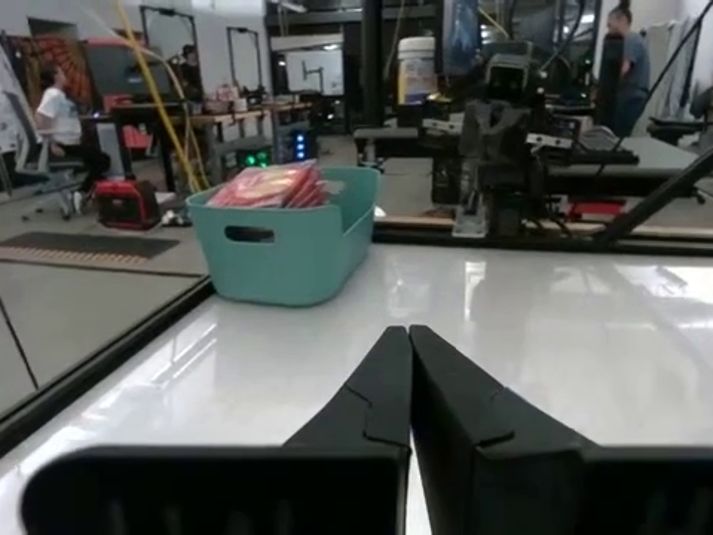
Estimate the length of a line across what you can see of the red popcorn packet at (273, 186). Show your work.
Physical span ≈ 12.3 cm
Opposite edges: (216, 193), (318, 181)
Apparent span = sqrt((318 - 216)^2 + (193 - 181)^2) = 103 px
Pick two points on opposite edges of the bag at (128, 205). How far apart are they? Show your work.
Physical span ≈ 50.5 cm
Opposite edges: (97, 205), (158, 205)
Apparent span = 158 - 97 = 61 px
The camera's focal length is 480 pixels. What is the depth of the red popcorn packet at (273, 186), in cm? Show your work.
Distance from the camera = focal length * physical span / apparent span = 480 * 12.3 / 103 = 57.3 cm
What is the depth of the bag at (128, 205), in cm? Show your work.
Distance from the camera = focal length * physical span / apparent span = 480 * 50.5 / 61 = 397.4 cm
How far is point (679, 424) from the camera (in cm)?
34.4
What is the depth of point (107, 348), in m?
0.446
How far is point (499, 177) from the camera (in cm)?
71.0
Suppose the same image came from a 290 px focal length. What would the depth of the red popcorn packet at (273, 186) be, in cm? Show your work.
Distance from the camera = focal length * physical span / apparent span = 290 * 12.3 / 103 = 34.6 cm
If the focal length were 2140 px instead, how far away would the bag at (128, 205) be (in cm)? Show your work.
Distance from the camera = focal length * physical span / apparent span = 2140 * 50.5 / 61 = 1771.6 cm
